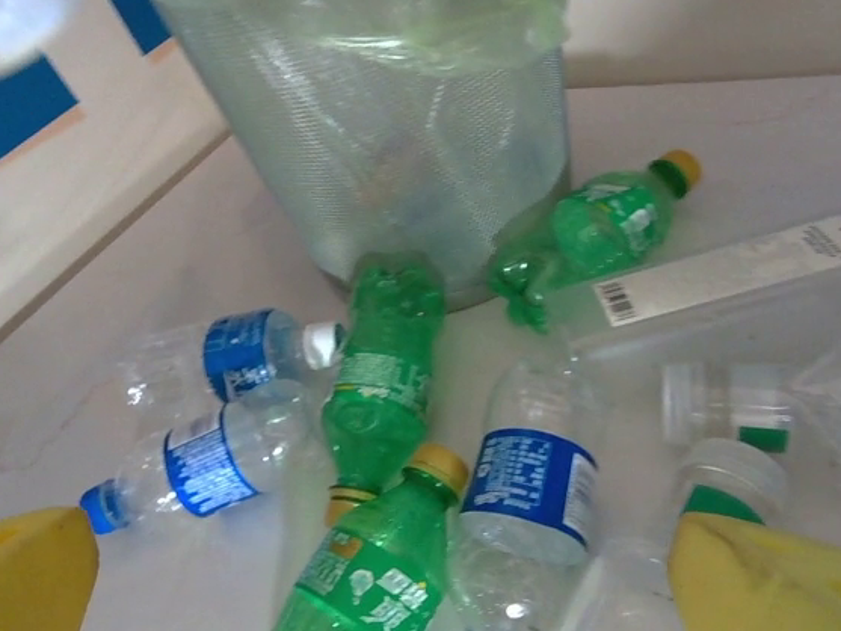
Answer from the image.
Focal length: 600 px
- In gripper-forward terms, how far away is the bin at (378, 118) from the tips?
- about 259 millimetres
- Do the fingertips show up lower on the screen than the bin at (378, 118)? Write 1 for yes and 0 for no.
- 1
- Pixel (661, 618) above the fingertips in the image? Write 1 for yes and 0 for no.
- 0
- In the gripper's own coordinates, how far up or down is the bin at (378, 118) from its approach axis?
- up: 31 millimetres
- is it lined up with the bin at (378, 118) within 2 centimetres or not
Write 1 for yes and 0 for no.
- 0
